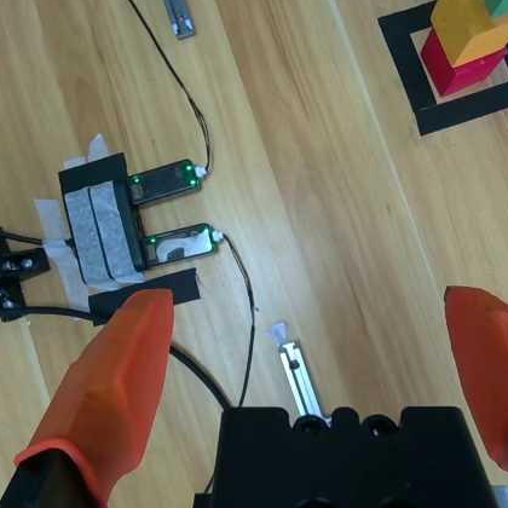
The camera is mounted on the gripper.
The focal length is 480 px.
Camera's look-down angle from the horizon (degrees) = 81
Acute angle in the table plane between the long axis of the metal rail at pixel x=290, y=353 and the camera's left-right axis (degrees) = 69
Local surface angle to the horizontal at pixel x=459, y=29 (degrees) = 86
